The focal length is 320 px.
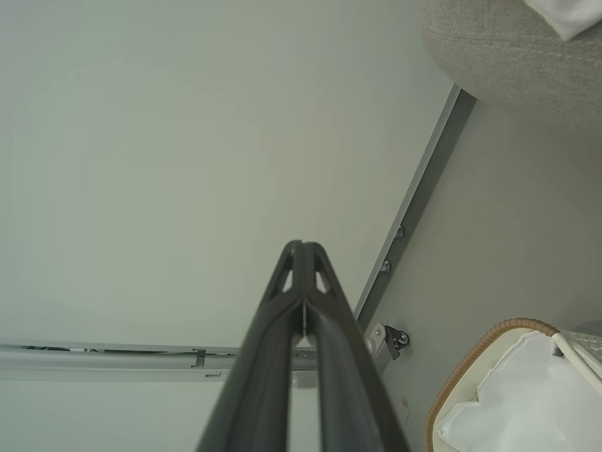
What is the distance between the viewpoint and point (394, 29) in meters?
0.561

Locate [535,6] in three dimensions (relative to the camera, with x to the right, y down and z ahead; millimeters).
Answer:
(124, -116, 167)

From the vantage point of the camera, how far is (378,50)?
0.575 m

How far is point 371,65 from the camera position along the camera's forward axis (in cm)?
58.6

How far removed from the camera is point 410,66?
1.962ft

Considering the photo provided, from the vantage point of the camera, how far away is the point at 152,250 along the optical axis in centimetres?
69.8

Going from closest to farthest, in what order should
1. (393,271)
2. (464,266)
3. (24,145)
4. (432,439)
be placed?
(432,439) → (24,145) → (464,266) → (393,271)

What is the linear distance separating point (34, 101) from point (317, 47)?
1.577 feet

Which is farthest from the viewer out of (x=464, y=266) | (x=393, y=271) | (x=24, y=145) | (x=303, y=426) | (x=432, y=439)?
(x=393, y=271)

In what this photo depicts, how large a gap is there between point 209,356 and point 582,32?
0.936 meters

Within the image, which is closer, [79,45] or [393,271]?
[79,45]

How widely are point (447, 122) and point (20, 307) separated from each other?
104.9 centimetres

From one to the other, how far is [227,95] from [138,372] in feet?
2.118

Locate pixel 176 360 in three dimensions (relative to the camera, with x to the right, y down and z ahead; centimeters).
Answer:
(-31.9, 34.5, 81.4)

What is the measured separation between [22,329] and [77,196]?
1.316ft

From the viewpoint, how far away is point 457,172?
2.308ft

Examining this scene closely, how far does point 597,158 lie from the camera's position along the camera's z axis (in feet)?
1.450

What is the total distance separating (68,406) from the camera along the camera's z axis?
624 mm

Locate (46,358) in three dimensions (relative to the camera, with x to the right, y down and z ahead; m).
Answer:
(-0.561, 0.293, 0.681)

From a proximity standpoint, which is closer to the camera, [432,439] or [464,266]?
[432,439]

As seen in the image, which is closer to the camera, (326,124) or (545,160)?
(545,160)

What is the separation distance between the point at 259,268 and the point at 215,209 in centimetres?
18.8

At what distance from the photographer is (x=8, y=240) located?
1.980 ft
